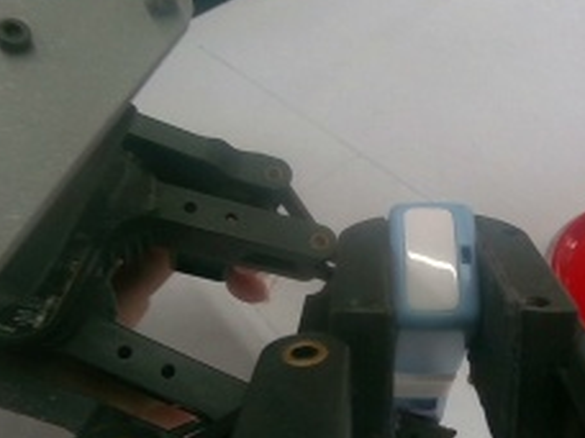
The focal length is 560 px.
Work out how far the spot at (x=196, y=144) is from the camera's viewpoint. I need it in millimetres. 145 mm.
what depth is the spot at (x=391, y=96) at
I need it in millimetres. Its depth is about 318 mm.
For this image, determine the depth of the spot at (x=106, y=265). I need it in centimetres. It's roughly 13.6 cm from the lens.
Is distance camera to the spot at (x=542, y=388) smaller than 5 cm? no
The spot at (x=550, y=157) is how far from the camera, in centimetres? 24.9 cm.
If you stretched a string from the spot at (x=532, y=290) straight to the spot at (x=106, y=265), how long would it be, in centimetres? Roughly 9.8 cm.
